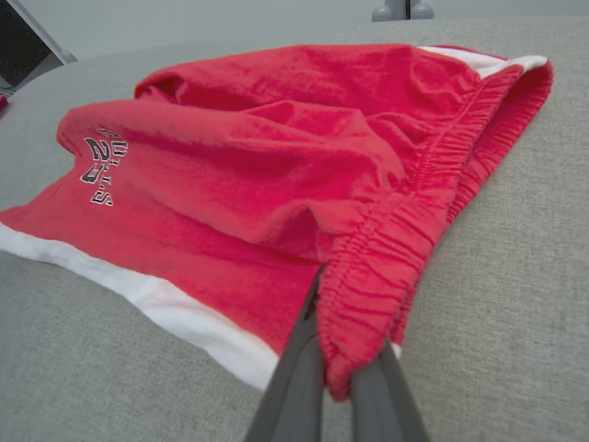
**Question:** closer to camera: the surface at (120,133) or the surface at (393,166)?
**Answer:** the surface at (393,166)

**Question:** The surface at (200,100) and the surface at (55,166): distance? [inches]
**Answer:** around 6.5in

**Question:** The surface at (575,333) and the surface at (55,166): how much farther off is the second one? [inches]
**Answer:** around 6.8in

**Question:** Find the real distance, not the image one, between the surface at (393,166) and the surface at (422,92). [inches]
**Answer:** around 2.3in

